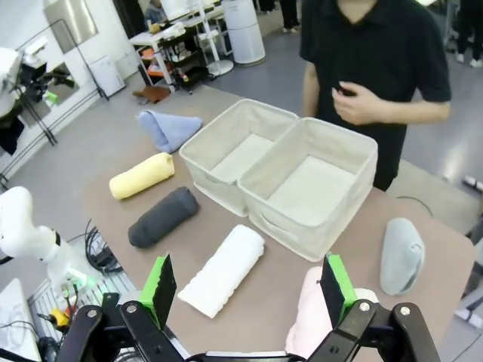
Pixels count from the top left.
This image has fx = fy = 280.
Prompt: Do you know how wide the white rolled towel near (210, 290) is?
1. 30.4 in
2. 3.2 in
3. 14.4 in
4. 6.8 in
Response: 2.

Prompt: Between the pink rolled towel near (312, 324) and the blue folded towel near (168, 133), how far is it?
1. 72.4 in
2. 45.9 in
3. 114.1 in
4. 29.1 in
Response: 4.

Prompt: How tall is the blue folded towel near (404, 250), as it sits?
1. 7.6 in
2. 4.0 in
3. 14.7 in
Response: 1.

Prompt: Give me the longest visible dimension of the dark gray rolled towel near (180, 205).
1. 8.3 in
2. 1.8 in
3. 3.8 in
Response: 1.

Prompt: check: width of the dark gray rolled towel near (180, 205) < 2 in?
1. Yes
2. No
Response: 2.

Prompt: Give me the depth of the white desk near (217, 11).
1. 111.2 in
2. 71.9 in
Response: 1.

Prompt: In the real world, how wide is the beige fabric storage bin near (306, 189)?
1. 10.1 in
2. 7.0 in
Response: 1.

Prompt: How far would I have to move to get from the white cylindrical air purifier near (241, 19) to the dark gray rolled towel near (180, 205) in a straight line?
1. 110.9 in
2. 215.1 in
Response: 1.

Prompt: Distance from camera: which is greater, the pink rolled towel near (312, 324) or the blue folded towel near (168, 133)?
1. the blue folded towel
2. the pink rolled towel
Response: 1.

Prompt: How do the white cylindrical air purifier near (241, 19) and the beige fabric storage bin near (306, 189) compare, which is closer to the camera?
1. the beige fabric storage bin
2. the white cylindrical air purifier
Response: 1.

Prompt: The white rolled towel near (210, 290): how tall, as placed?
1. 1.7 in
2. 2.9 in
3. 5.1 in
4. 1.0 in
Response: 2.

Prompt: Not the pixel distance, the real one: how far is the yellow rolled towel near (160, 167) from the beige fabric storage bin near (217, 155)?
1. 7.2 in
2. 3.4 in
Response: 1.

